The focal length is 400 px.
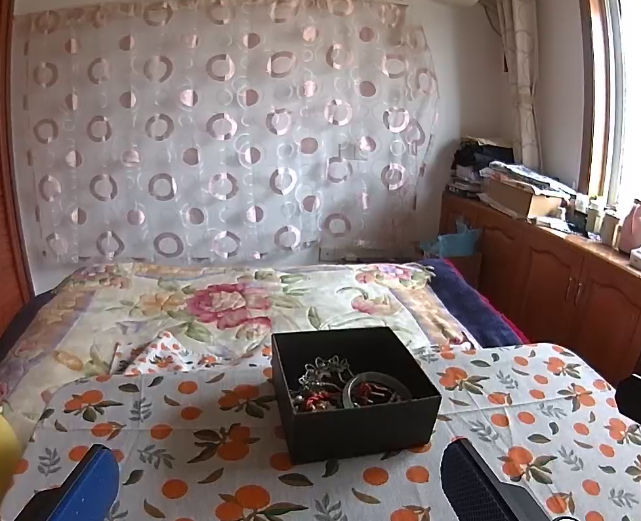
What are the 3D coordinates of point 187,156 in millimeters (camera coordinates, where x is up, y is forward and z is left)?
(566, 2001, 676)

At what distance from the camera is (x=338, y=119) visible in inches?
83.68

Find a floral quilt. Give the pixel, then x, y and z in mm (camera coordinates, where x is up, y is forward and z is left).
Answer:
(243, 300), at (-122, 1245, 242)

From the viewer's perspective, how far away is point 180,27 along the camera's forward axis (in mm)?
1782

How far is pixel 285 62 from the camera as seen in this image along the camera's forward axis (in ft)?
6.459

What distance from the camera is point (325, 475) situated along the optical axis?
292mm

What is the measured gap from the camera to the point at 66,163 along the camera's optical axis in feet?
5.981

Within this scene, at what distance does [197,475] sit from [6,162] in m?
1.209

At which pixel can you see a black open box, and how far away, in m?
(357, 411), 0.294 m

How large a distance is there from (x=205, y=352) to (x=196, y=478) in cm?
71.1

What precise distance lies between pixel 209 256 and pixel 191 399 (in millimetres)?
1885

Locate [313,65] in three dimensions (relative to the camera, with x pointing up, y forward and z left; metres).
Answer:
(1.062, 2.006, 0.016)

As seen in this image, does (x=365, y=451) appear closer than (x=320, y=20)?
Yes

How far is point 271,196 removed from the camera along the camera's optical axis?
2.179m

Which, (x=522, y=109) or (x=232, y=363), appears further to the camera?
(x=522, y=109)

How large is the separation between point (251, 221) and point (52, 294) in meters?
1.213

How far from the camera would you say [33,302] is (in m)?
1.081

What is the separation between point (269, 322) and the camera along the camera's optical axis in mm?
1122
